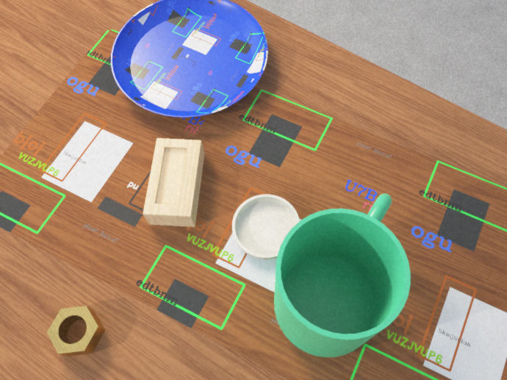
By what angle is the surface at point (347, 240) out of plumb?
Approximately 0 degrees.
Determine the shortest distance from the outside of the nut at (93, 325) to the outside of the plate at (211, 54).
Approximately 17 centimeters.
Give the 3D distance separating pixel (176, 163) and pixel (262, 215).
Approximately 8 centimeters.
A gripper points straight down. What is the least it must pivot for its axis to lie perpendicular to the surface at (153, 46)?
Approximately 0 degrees.
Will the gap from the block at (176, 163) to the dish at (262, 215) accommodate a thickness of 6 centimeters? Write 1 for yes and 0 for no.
0
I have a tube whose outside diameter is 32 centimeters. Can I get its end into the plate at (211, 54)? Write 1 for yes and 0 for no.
0
